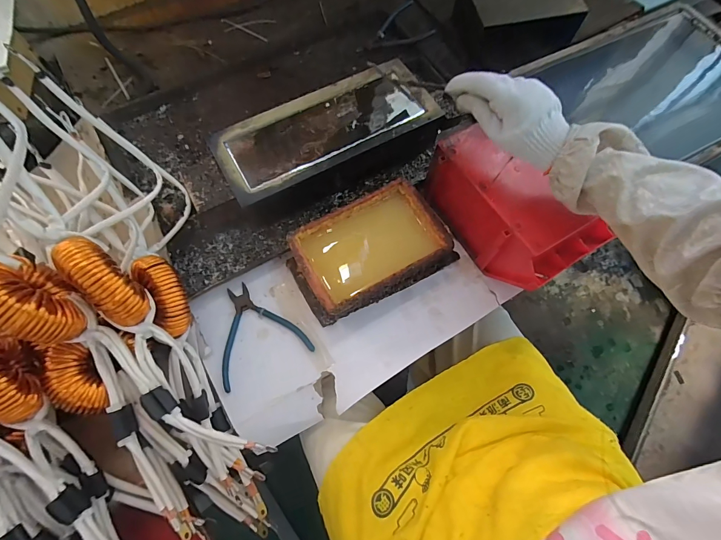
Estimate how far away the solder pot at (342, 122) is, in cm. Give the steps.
Edge pixels: (224, 177), (423, 90)
Actual span across the view ≈ 34.9 cm
Apparent span = sqrt((423 - 224)^2 + (177 - 90)^2) = 217 px
Focal length ≈ 360 px
Depth = focal length * actual span / apparent span = 360 * 34.9 / 217 = 57.9 cm
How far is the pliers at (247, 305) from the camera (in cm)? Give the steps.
Edge pixels: (229, 288), (229, 392)
Actual span across the view ≈ 14.8 cm
Apparent span = 392 - 288 = 104 px
Depth = focal length * actual span / apparent span = 360 * 14.8 / 104 = 51.2 cm
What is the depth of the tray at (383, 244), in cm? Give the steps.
Edge pixels: (298, 286), (439, 218)
Actual span across the view ≈ 22.7 cm
Apparent span = sqrt((439 - 298)^2 + (286 - 218)^2) = 157 px
Depth = focal length * actual span / apparent span = 360 * 22.7 / 157 = 52.1 cm
